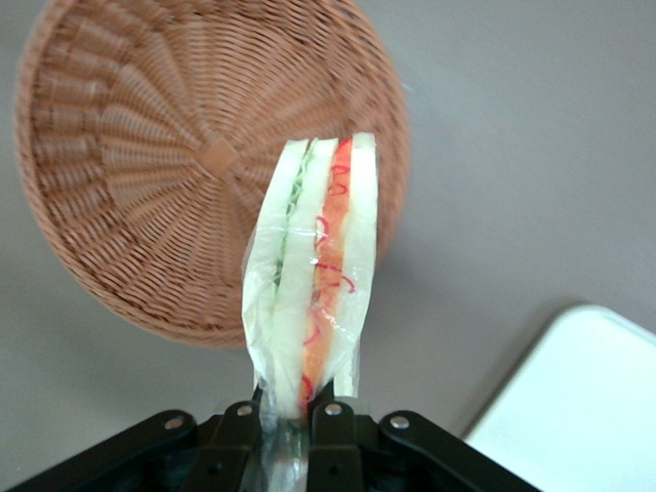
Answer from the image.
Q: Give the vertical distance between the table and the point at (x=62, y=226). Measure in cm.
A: ~4.8 centimeters.
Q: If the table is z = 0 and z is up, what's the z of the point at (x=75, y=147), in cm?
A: ~2.7 centimeters.
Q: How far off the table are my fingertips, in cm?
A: ~19.3 centimeters.
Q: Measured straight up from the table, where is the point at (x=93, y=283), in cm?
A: ~5.5 centimeters.
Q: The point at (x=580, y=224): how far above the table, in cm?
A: ~0.0 centimeters.
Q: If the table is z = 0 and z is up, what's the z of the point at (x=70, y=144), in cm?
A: ~3.0 centimeters.
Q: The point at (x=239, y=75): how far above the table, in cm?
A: ~1.6 centimeters.
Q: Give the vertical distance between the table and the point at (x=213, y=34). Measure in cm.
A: ~1.5 centimeters.
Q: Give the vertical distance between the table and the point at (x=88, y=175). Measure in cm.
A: ~2.1 centimeters.
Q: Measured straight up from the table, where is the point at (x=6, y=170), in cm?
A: ~0.0 centimeters.
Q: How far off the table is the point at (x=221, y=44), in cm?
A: ~1.6 centimeters.
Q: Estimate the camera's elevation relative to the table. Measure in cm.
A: ~33.9 centimeters.
